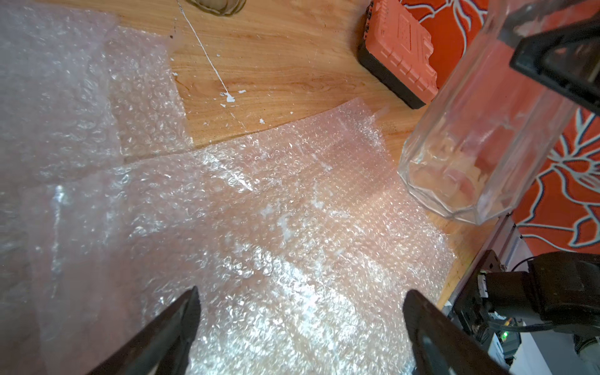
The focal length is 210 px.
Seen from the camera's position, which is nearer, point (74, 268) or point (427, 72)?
point (74, 268)

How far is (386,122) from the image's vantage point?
15.75 inches

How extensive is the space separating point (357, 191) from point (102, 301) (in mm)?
265

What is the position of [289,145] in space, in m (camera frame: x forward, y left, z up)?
(0.262, 0.017, 0.043)

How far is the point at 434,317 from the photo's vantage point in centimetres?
7.6

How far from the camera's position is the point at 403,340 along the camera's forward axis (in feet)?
0.796

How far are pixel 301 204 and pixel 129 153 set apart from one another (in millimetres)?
163

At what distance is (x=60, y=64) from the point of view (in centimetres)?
17.0

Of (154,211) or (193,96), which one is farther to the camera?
(193,96)

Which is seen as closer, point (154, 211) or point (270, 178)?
point (154, 211)

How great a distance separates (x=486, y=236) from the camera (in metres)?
0.437

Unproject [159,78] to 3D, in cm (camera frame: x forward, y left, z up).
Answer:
(20.8, 14.2, 9.5)

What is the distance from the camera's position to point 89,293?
13.5 centimetres

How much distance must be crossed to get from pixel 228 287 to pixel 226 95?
19.2 centimetres

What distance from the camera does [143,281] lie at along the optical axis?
14.9cm

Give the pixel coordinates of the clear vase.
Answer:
[470, 146]

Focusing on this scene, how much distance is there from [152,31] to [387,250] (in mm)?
370

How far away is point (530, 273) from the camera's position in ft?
1.025
